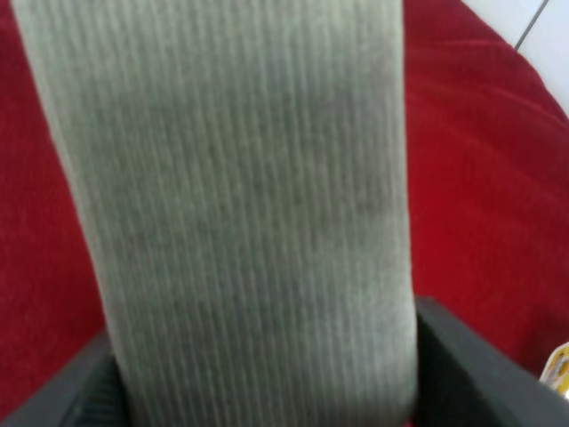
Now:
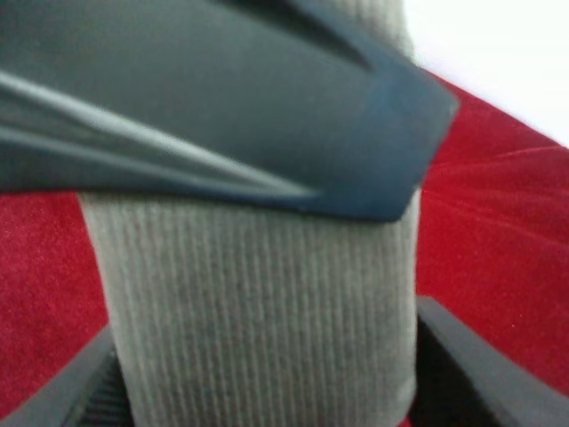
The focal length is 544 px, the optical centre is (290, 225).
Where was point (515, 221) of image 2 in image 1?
[441, 114]
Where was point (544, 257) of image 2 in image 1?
[461, 155]
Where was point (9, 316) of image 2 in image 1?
out of view
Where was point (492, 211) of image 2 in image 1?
[421, 100]
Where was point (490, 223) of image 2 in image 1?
[416, 113]
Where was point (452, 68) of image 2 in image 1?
out of view
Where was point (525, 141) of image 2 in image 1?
[471, 32]
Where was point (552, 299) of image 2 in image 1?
[459, 197]
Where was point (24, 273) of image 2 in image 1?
out of view
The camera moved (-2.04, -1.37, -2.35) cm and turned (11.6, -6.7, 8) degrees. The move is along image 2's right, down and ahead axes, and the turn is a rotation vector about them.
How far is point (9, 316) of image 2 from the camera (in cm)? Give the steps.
Match in image 1: out of view, so can't triangulate
Depth ≈ 33.8 cm
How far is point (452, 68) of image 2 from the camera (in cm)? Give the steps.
Match in image 1: out of view, so can't triangulate
Depth ≈ 50.9 cm
